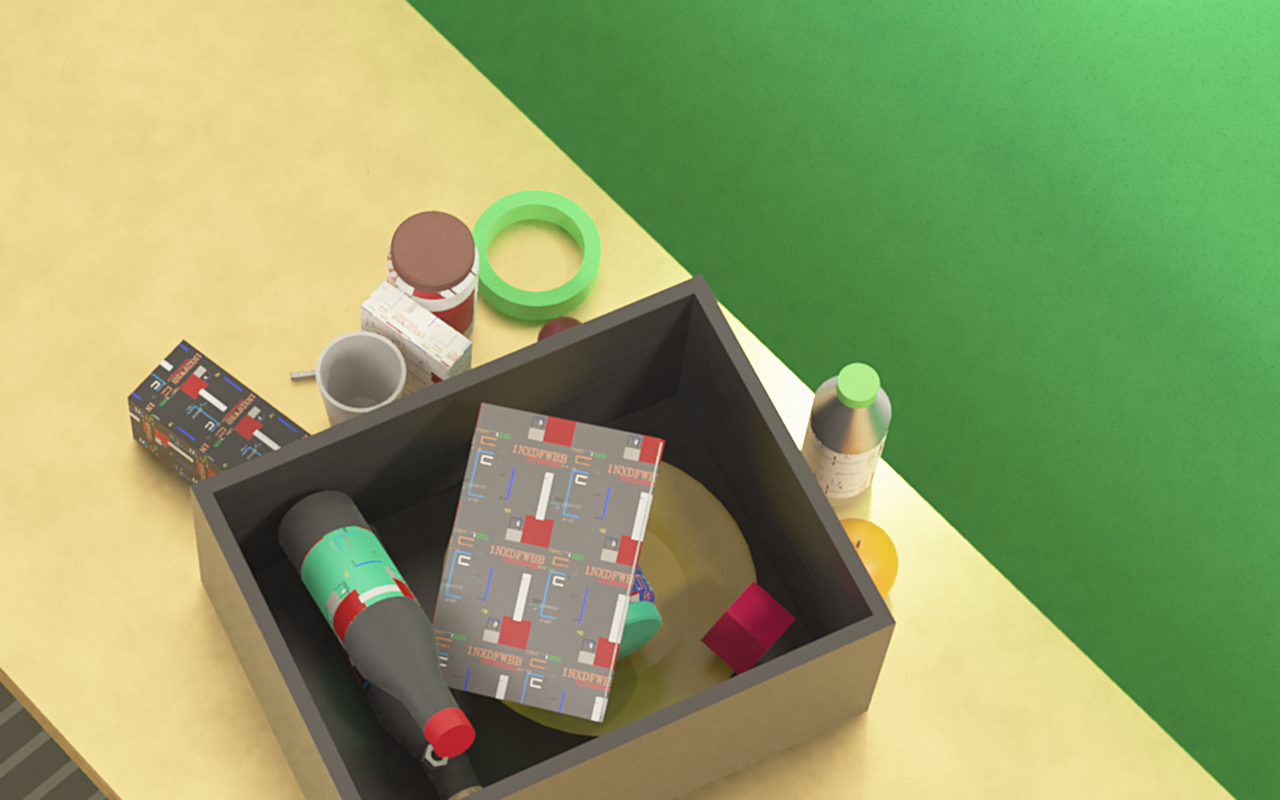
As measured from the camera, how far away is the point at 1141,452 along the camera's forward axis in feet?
10.142

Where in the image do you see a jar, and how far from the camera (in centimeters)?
[437, 267], 271.5 centimeters

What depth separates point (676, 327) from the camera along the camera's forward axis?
270.0cm

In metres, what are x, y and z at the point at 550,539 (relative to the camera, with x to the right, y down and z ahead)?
(-0.062, 0.097, 2.571)

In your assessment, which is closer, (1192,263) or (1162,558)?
(1192,263)

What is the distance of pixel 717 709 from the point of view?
2.537 meters

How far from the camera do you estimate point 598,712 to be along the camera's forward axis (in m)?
2.544

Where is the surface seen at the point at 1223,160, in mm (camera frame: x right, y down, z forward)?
(425, -175, 2695)

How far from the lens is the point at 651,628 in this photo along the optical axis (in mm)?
2654

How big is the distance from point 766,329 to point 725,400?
2.763ft

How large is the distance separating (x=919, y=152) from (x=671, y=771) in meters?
0.678

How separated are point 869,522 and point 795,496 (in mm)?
114

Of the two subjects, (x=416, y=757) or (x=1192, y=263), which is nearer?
(x=416, y=757)

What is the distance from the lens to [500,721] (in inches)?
105.76

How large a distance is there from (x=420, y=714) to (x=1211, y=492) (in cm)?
82.5

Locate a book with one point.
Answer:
(544, 559)

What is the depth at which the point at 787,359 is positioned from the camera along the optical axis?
139.35 inches

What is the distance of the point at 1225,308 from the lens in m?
2.830

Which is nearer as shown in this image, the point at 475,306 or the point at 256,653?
the point at 256,653
